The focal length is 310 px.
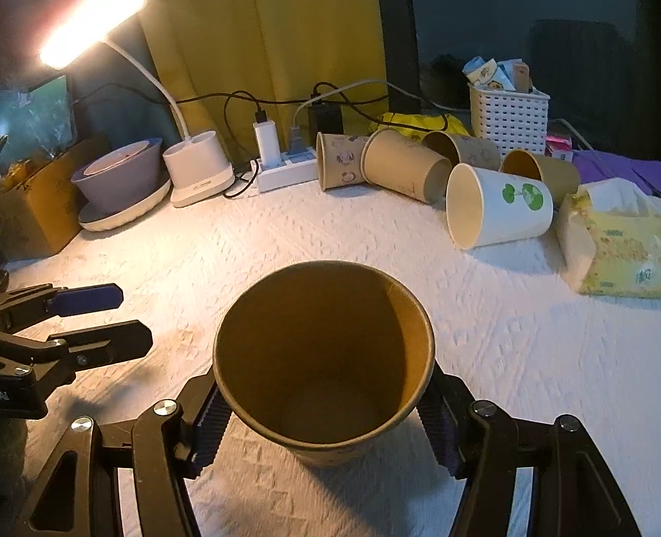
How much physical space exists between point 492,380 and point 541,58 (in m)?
0.669

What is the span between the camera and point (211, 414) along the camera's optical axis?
0.079m

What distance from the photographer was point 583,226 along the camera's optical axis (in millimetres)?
177

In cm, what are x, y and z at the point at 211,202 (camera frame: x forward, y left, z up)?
(39.4, 16.1, 9.0)

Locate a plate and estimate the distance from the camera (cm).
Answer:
[143,208], 38.0 cm

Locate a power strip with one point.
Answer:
(284, 168)

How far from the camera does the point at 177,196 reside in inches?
15.96

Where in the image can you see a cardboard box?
(42, 203)

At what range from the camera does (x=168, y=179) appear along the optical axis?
16.72 inches

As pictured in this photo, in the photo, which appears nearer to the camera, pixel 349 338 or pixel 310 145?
pixel 349 338

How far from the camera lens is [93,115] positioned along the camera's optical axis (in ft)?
1.339

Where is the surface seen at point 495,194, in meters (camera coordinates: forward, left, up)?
(0.204, -0.124, 0.055)

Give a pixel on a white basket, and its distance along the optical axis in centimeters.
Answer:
(507, 120), 30.3 centimeters

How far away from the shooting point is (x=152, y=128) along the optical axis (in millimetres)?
416

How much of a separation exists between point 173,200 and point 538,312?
45.0 centimetres

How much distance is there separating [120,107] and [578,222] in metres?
0.660

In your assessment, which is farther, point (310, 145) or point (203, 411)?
point (310, 145)

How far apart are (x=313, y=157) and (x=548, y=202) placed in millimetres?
299

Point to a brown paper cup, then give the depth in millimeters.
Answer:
(324, 354), 142 millimeters

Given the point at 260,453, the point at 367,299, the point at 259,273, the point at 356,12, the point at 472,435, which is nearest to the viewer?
the point at 472,435

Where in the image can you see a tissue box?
[621, 248]

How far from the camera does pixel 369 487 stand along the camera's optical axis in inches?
4.83

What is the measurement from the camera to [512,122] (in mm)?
302
